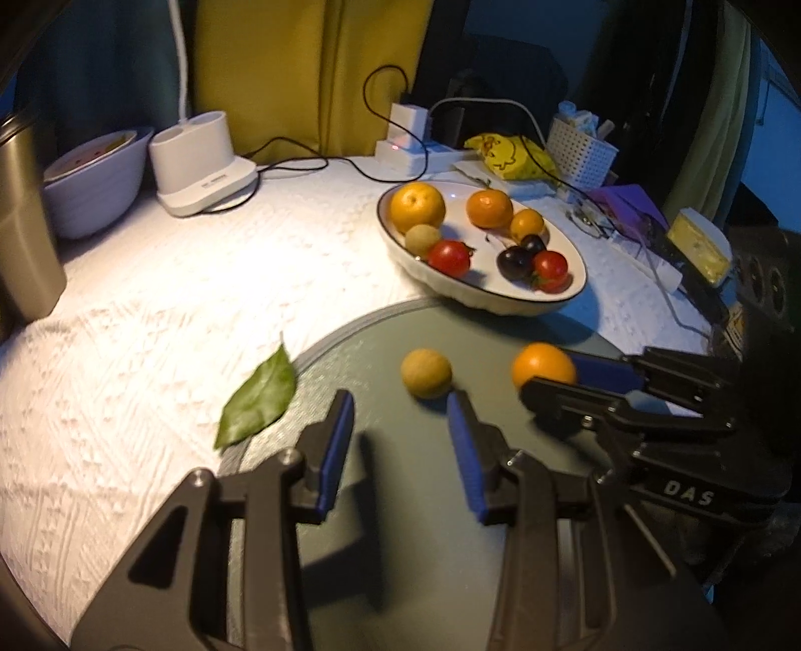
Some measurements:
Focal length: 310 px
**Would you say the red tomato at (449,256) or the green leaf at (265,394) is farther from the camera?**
The red tomato.

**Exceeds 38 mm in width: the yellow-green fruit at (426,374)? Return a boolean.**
False

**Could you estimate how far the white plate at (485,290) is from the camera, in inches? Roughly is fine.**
7 in.

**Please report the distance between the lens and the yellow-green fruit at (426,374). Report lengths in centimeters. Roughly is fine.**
14 cm.

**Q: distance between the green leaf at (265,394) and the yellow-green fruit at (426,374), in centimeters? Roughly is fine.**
8 cm.

